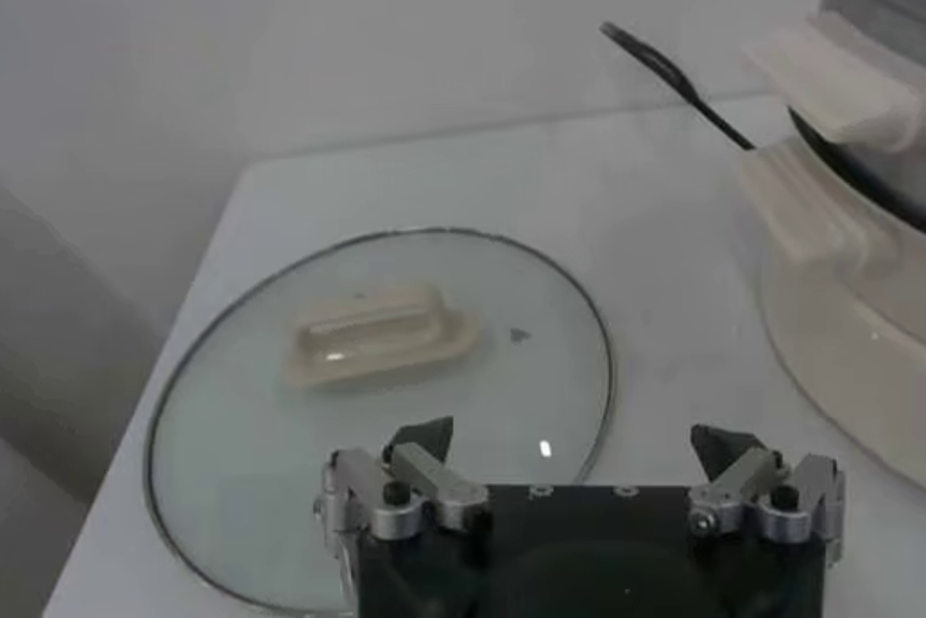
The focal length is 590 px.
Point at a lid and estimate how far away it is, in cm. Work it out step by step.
Pixel: (249, 425)
Opposite edges: (156, 526), (583, 291)
Apparent size = sqrt((583 - 156)**2 + (526 - 291)**2) = 487 px
Real size ~ 27.9 cm
Depth = focal length * real size / apparent size = 590 * 27.9 / 487 = 33.8 cm
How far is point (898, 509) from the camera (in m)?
0.287
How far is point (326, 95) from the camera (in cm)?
53.6
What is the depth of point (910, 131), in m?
0.195
